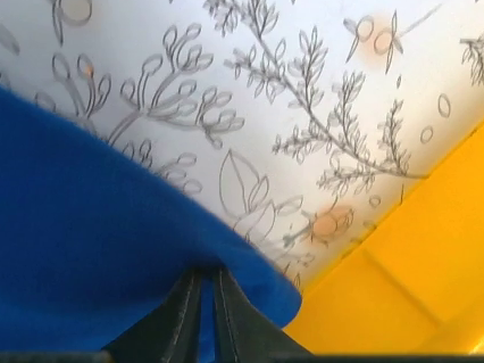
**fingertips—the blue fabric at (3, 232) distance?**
6.4 cm

